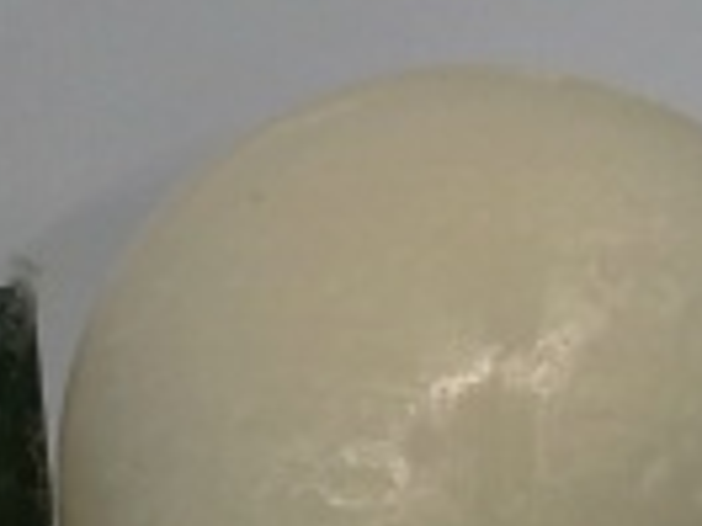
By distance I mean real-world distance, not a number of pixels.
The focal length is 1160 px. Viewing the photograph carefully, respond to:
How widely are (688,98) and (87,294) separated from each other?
0.074m

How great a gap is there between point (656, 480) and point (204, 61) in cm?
8.8

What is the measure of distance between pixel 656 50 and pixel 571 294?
77 mm

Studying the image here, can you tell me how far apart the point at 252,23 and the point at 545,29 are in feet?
0.118

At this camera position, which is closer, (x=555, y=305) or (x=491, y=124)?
(x=555, y=305)

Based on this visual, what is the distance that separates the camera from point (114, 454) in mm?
85

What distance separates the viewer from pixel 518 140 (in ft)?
0.308

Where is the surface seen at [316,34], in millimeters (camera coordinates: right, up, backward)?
(-4, 28, -142)

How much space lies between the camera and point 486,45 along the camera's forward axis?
14.2cm

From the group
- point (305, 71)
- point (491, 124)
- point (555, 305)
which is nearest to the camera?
point (555, 305)

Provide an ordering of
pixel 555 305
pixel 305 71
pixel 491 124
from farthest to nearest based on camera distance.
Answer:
pixel 305 71
pixel 491 124
pixel 555 305

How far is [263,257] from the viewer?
92 millimetres

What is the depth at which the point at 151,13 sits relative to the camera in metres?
0.143

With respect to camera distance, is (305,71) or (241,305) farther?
(305,71)

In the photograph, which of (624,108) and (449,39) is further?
(449,39)

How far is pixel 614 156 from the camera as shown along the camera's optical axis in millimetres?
84

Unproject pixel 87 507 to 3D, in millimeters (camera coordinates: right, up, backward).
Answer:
(-18, -17, -79)

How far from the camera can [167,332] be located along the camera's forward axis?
89mm

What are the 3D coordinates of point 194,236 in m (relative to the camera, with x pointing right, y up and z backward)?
(-0.011, 0.002, -0.080)

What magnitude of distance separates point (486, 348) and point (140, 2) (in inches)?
3.48

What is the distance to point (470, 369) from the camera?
7.1 cm

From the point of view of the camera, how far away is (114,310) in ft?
0.262
